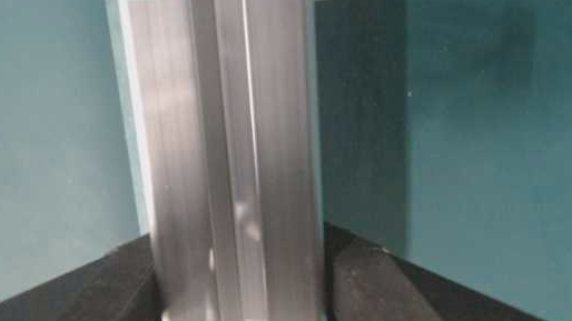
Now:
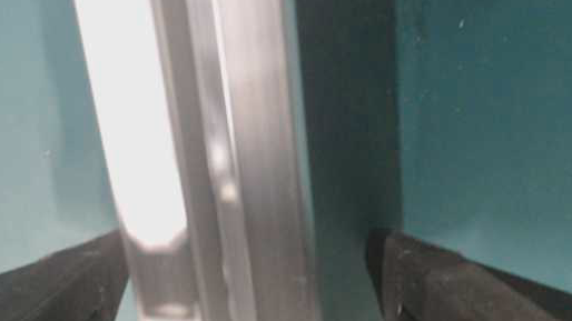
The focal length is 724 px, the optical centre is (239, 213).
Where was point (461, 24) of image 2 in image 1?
[434, 89]
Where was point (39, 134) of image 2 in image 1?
[78, 157]
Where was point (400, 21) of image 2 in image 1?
[385, 84]
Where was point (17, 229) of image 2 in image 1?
[54, 232]
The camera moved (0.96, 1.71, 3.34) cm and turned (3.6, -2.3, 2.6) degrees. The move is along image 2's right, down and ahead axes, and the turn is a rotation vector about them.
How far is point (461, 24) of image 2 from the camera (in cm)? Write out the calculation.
In image 1: (434, 89)
Lens distortion: small
Corrected for the turn = (434, 89) rotated by (-3.6, 2.3, -2.6) degrees = (459, 125)
Parallax in y = 125 − 24 = 101 px
Pixels from centre = 125 − 213 = -88 px
Depth = (focal length × move down − pixels from centre × move ahead) / parallax = (724 × 1.71 − (-88) × 3.34) / 101 = (1238.04 − (-293.92)) / 101 = 1531.96 / 101 = 15.2 cm
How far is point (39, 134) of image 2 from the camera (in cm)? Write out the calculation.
In image 1: (78, 157)
Lens distortion: small
Corrected for the turn = (78, 157) rotated by (-3.6, 2.3, -2.6) degrees = (107, 209)
Parallax in y = 209 − 134 = 75 px
Pixels from centre = 209 − 213 = -4 px
Depth = (focal length × move down − pixels from centre × move ahead) / parallax = (724 × 1.71 − (-4) × 3.34) / 75 = (1238.04 − (-13.36)) / 75 = 1251.4 / 75 = 16.7 cm
